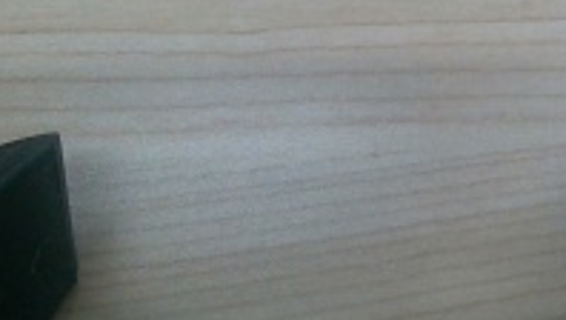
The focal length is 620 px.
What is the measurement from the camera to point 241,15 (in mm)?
122

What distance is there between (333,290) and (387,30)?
5.1cm

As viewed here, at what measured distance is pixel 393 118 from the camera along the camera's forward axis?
111 mm

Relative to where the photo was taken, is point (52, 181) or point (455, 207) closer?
point (52, 181)

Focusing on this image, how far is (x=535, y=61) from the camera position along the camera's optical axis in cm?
11.4

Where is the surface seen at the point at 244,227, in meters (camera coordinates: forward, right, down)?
(0.105, -0.006, 0.011)

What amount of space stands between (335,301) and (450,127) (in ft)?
0.122

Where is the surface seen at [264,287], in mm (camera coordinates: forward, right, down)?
(101, -3, 20)

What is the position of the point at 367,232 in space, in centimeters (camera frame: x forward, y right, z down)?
(10.3, 1.4, 1.2)

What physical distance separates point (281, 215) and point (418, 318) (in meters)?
0.028

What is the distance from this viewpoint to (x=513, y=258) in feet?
0.328

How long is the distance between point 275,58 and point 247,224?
33 mm

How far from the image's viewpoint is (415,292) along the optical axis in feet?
0.324

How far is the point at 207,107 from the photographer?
0.375ft

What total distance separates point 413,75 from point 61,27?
0.227 ft

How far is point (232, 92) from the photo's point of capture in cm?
11.5

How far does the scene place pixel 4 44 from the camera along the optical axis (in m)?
0.122

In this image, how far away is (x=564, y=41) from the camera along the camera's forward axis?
0.115 meters

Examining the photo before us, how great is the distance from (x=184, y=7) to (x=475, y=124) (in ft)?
0.200
